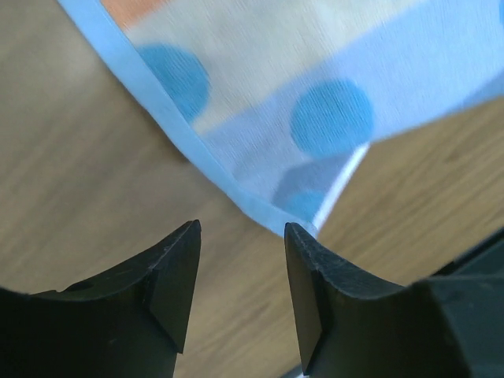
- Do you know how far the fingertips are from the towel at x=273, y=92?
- 0.076 m
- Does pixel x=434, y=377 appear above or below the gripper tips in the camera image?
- below
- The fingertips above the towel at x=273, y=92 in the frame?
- no
